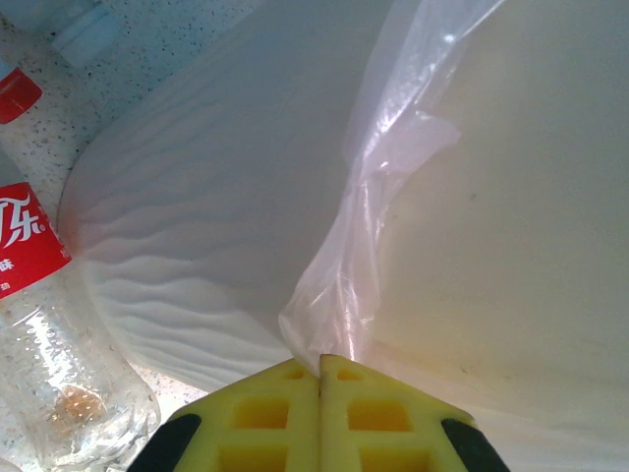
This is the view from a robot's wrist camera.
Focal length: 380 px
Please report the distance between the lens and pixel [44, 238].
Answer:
The camera is 18.8 cm from pixel [44, 238].
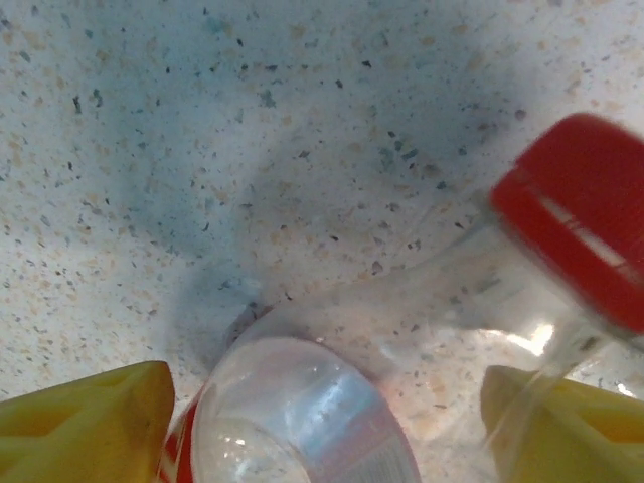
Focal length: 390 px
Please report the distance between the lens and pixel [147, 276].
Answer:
The camera is 11.9 cm from pixel [147, 276].
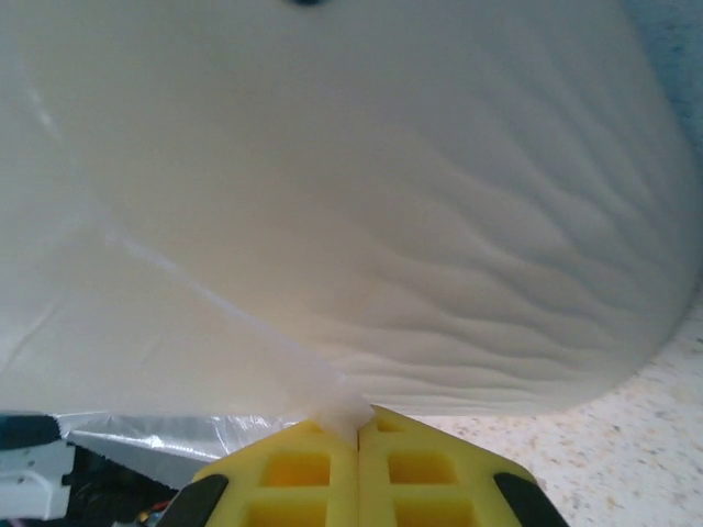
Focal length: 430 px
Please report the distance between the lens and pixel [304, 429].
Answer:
The camera is 7.7 cm from pixel [304, 429].
